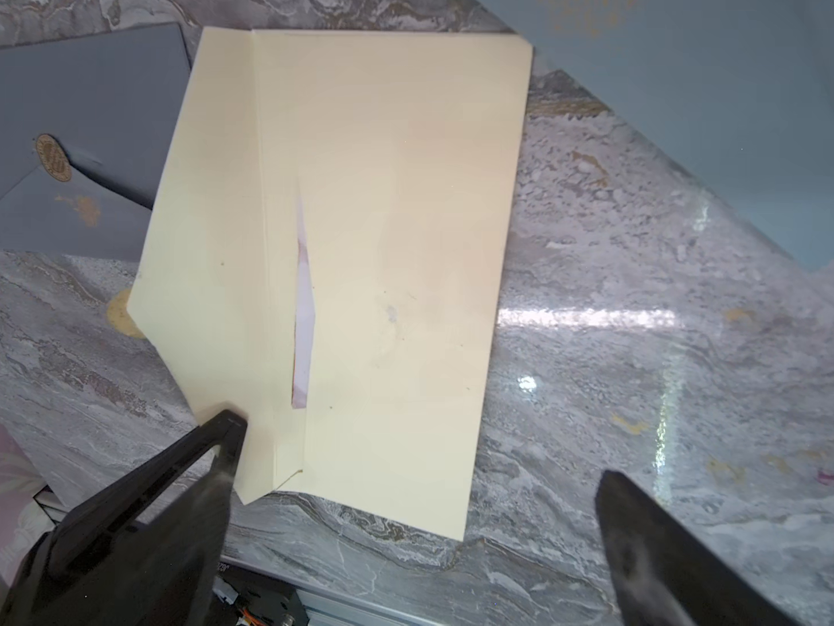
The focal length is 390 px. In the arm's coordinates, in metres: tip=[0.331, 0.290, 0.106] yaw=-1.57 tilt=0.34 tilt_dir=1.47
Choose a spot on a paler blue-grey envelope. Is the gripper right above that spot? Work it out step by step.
Paler blue-grey envelope: pixel (751, 86)
Going straight down, the gripper lands at: (478, 310)
Offset right in the picture ~ 0.074 m
Offset up in the picture ~ 0.086 m
Picture right, in the arm's axes = (cos(yaw), sin(yaw)) = (cos(-1.57), sin(-1.57)) = (0.001, -1.000)
Picture up, in the arm's axes = (-sin(yaw), cos(yaw)) = (1.000, 0.001)
Move = offset right * picture right + offset up * picture up = 0.074 * (0.001, -1.000) + 0.086 * (1.000, 0.001) = (0.086, -0.074) m
Goal = tip + move = (0.331, 0.290) + (0.086, -0.074) = (0.417, 0.216) m
Length of the move = sqrt(0.086**2 + (-0.074)**2) = 0.113 m
Lined up (within 0.02 m)? 0.113 >= 0.02, so no
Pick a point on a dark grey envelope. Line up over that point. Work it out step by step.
Dark grey envelope: pixel (35, 115)
Going straight down, the gripper lands at: (478, 310)
Offset right in the picture ~ -0.248 m
Offset up in the picture ~ 0.071 m
Picture right, in the arm's axes = (cos(yaw), sin(yaw)) = (cos(-1.57), sin(-1.57)) = (0.001, -1.000)
Picture up, in the arm's axes = (-sin(yaw), cos(yaw)) = (1.000, 0.001)
Move = offset right * picture right + offset up * picture up = -0.248 * (0.001, -1.000) + 0.071 * (1.000, 0.001) = (0.071, 0.248) m
Goal = tip + move = (0.331, 0.290) + (0.071, 0.248) = (0.402, 0.538) m
Length of the move = sqrt(0.071**2 + 0.248**2) = 0.258 m
Lined up already (within 0.02 m)? 0.258 >= 0.02, so no
